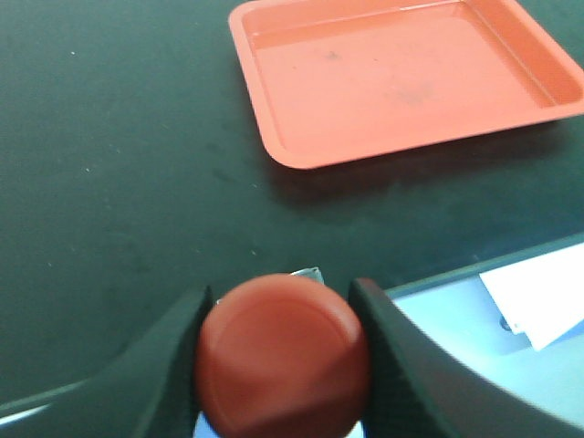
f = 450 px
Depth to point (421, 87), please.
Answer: 49.1 centimetres
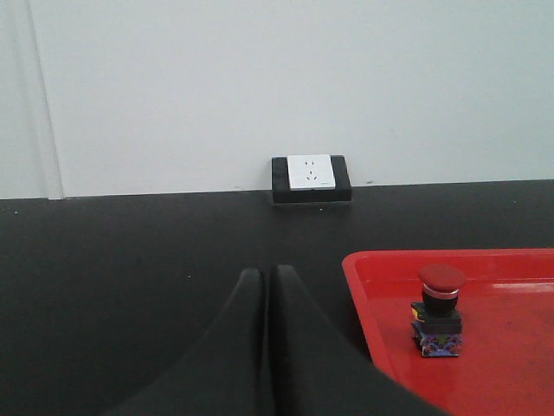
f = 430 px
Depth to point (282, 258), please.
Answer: 58.3 centimetres
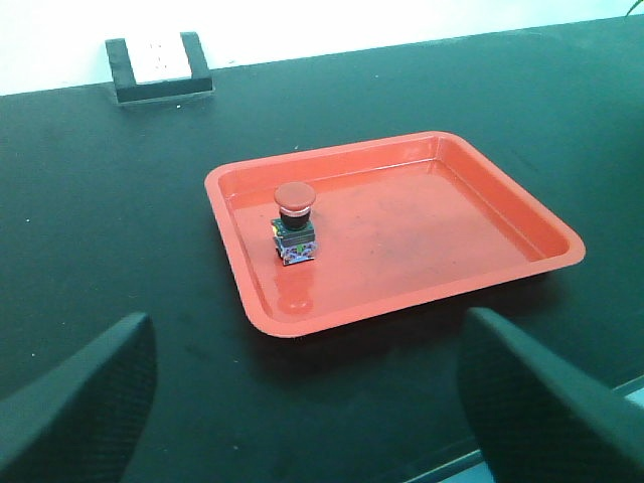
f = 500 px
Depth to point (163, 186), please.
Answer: 59.6 centimetres
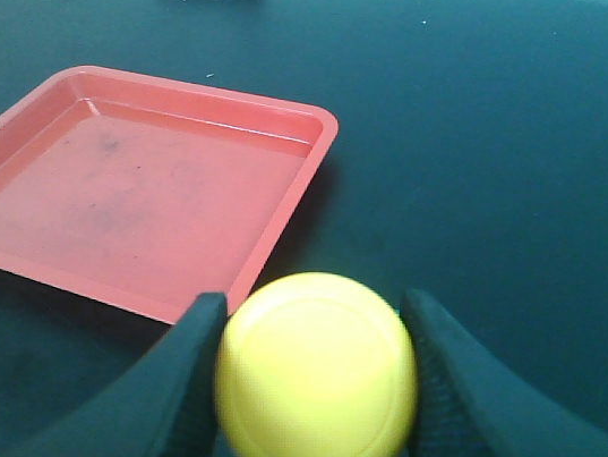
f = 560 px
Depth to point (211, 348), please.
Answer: 10.1 centimetres
